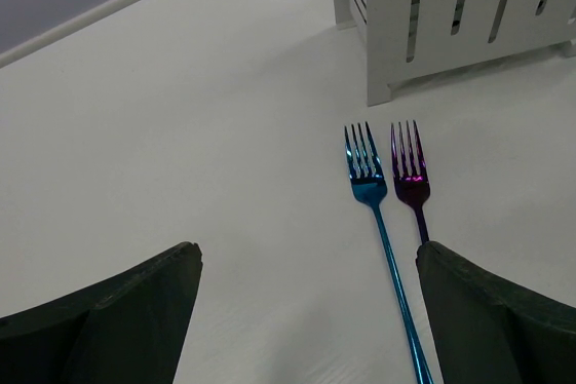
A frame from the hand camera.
the blue fork at column 365, row 166 left/right of gripper: right
the purple fork at column 413, row 182 horizontal side vs hand: right
the blue fork at column 365, row 166 camera depth (millimeters): 288
